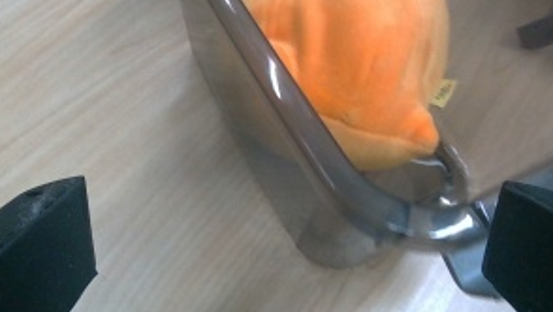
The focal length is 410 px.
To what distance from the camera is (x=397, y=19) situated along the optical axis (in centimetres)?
18.3

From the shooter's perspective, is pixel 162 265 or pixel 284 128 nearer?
pixel 284 128

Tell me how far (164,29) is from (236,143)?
112 millimetres

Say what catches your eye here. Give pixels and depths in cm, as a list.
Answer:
- orange plush toy (350,47): 18.0 cm

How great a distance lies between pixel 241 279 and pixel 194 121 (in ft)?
0.35

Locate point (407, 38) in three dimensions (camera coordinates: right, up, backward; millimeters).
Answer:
(57, 52, -187)

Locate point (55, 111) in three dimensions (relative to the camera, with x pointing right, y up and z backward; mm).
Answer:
(-146, 29, -263)

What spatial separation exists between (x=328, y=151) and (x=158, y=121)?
17.6cm

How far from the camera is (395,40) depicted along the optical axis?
18.3cm

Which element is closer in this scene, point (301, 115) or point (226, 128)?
point (301, 115)

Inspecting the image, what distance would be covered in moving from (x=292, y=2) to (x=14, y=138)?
0.637 ft

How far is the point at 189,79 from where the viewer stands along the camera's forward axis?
0.28m

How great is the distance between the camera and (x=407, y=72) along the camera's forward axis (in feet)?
0.62

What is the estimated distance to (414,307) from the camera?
227 millimetres

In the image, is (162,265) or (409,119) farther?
(162,265)

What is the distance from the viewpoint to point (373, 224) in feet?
0.37

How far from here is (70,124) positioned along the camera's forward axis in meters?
0.26

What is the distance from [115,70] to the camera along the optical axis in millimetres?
283
